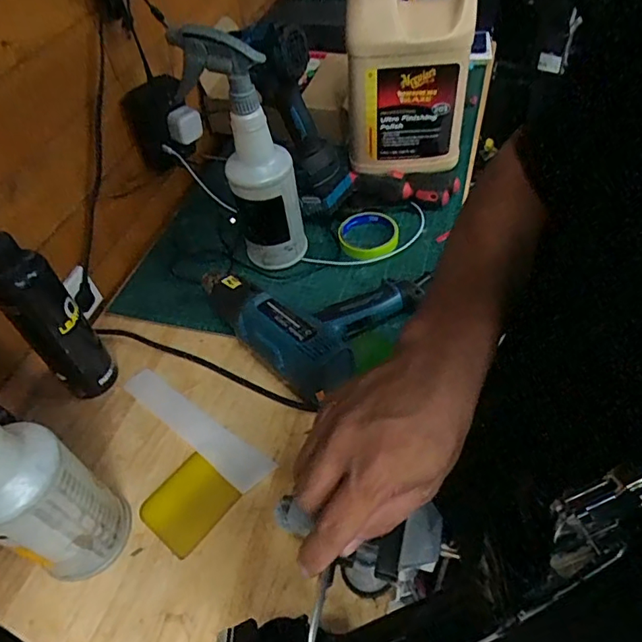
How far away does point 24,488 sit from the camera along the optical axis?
37.8 centimetres

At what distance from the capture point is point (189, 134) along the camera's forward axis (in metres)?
0.792

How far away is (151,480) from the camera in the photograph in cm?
53.7

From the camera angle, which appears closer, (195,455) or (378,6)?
(195,455)

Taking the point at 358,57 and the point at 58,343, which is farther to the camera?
the point at 358,57

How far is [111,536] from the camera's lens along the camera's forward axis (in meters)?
0.472

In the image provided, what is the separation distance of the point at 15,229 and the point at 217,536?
0.428 meters

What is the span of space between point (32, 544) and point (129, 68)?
26.15 inches

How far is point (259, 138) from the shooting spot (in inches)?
22.78

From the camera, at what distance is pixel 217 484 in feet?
1.727

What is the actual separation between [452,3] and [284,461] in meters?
0.614

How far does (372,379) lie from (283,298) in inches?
15.40

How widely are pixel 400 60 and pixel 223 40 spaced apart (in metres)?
0.279

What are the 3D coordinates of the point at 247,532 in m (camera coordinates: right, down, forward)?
(-0.072, 0.206, 0.499)

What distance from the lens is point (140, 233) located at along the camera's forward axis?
796 mm

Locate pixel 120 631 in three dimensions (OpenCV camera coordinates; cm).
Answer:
(-17.7, 27.4, 45.2)

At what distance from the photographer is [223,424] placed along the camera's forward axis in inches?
22.75

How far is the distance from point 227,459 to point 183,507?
6.3 cm

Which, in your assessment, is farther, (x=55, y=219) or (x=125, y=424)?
(x=55, y=219)

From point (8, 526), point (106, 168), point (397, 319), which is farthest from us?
point (106, 168)

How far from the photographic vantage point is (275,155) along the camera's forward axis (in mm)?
600

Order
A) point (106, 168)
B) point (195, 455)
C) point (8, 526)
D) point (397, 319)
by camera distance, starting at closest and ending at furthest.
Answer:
point (8, 526) → point (195, 455) → point (397, 319) → point (106, 168)

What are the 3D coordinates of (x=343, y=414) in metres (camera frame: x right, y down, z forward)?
(0.013, 0.052, 0.284)
